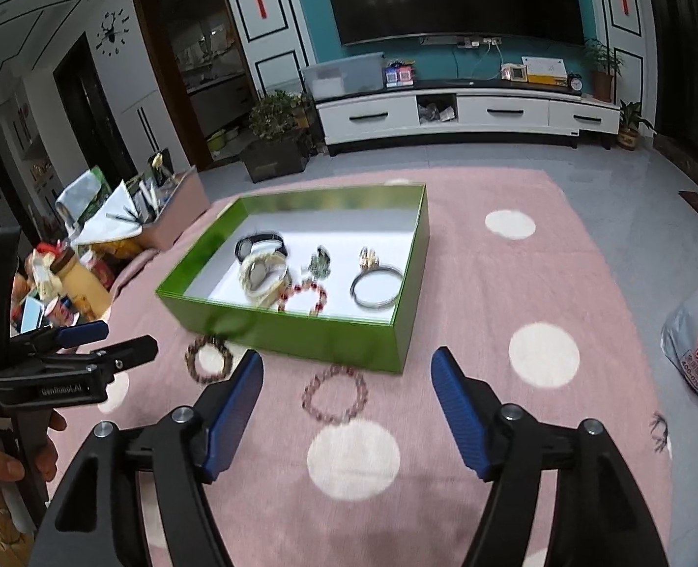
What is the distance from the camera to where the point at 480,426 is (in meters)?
0.071

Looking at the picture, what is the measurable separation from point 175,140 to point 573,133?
3187 mm

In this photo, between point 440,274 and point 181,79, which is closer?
point 440,274

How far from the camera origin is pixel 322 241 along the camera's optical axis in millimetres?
416

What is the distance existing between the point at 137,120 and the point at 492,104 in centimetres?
302.9

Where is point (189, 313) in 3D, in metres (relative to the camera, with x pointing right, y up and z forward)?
(-0.174, -0.034, 0.298)

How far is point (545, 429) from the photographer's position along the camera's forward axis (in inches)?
2.63

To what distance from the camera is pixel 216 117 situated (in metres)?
2.781

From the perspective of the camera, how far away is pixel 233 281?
0.397 metres

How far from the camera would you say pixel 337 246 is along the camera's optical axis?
1.312ft

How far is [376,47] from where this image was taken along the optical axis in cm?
152.1

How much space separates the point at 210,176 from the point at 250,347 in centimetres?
247.5

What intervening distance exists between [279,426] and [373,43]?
83.14 inches

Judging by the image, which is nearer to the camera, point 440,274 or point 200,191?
point 440,274

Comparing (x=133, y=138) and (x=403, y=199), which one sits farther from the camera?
(x=133, y=138)

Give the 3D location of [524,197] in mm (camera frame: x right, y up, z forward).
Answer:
(272, 131, 398)

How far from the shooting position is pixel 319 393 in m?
0.255

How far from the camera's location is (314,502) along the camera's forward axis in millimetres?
184

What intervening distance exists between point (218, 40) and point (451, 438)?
4.574 m

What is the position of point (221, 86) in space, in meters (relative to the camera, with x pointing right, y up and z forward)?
(-1.486, 2.287, 2.748)

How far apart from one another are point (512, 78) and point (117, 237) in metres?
2.154

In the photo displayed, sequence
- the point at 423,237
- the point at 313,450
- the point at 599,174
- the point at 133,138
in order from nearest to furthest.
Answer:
the point at 313,450 < the point at 423,237 < the point at 599,174 < the point at 133,138

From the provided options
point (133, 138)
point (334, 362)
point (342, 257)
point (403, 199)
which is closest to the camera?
point (334, 362)
